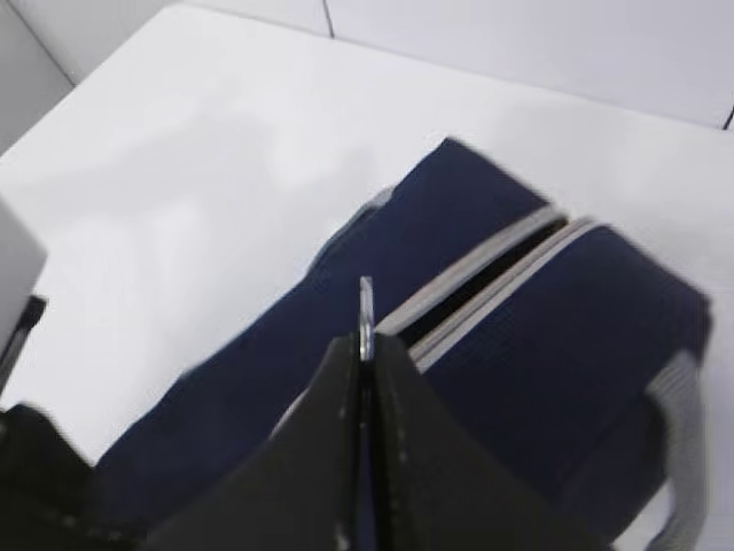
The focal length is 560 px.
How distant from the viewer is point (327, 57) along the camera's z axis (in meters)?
0.619

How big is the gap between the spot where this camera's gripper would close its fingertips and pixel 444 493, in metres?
0.056

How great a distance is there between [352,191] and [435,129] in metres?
0.101

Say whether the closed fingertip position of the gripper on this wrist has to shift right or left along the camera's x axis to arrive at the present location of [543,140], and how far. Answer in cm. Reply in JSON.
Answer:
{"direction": "right", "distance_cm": 15.6}

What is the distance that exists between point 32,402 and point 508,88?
1.632 ft

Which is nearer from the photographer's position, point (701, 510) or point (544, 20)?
point (701, 510)

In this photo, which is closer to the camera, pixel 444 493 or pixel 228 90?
pixel 444 493

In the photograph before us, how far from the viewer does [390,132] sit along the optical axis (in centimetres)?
54.4

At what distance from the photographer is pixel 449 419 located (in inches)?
3.35

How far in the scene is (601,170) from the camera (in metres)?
0.475

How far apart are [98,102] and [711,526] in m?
0.688

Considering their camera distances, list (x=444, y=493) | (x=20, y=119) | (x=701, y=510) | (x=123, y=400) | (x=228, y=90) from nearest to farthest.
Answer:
(x=444, y=493)
(x=701, y=510)
(x=123, y=400)
(x=228, y=90)
(x=20, y=119)

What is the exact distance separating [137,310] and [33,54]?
2.742 ft

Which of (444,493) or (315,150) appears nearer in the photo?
(444,493)

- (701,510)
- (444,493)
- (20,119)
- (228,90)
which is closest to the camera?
(444,493)

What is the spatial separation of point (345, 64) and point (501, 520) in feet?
1.954

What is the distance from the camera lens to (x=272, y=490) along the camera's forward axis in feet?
0.219

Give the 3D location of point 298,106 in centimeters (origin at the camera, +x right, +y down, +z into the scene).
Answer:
(-7.4, -15.4, 58.7)

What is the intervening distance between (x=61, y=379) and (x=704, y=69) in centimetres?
56.2

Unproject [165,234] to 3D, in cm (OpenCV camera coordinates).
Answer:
(-18.8, -1.8, 52.1)

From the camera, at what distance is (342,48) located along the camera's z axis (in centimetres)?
62.2

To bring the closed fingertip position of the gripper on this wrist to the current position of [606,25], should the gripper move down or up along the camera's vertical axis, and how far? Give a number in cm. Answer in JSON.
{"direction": "up", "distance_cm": 20.9}

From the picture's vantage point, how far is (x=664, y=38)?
43.8 centimetres

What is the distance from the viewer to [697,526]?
1.064 feet

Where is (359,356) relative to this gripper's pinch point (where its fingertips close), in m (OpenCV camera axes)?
(-0.001, -0.006, -0.015)

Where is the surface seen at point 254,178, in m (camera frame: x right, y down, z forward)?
(-0.111, -0.073, 0.543)

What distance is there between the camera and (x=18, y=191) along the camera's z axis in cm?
59.0
